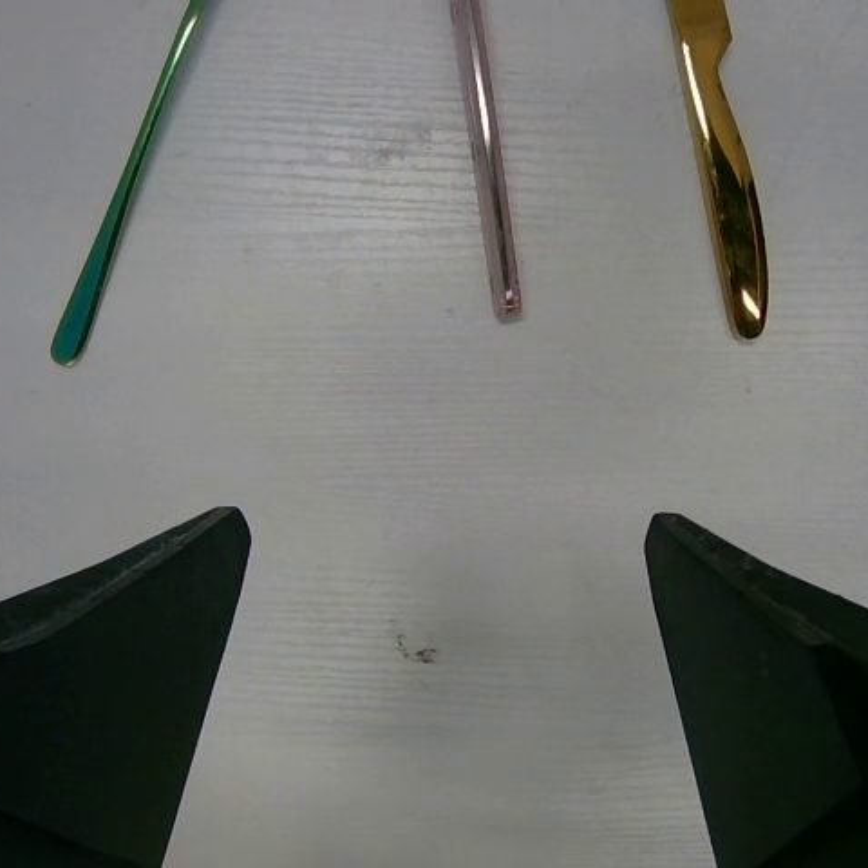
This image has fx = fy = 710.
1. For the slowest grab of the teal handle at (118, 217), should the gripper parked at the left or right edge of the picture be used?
right
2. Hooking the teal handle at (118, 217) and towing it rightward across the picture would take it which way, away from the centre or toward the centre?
toward the centre
